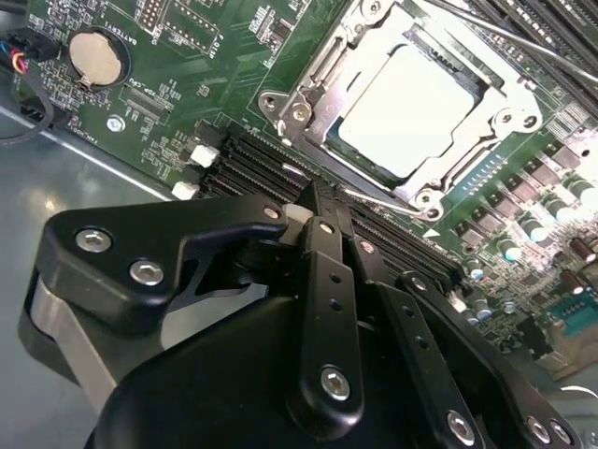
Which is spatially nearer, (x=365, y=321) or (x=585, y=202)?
(x=365, y=321)

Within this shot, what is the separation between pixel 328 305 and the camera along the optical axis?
0.267ft

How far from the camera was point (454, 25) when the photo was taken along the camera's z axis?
135 millimetres

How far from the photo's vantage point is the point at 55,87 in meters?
0.156

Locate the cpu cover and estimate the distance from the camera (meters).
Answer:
[482,94], 0.143 meters

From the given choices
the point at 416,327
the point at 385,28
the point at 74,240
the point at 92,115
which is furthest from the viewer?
the point at 92,115

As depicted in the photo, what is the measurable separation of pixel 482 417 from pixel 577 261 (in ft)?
0.492

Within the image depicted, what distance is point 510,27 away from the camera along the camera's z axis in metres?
0.133

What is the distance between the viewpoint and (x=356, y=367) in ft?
0.223

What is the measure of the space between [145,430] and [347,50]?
0.133m

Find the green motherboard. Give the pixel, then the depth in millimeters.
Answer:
[186,83], 153 millimeters

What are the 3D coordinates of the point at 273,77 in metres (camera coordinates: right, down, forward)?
(-0.010, -0.059, 0.149)

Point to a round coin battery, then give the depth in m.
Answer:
(97, 56), 0.143 m

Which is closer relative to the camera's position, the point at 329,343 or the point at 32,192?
the point at 329,343

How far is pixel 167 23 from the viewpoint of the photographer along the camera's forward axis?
0.141 metres

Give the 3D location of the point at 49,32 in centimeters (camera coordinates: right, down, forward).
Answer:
(-9.7, -7.5, 14.4)

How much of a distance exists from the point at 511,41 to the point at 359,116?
0.061m

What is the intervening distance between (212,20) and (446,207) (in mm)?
131

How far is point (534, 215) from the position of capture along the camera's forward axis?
178 mm

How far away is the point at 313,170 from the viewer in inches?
6.74
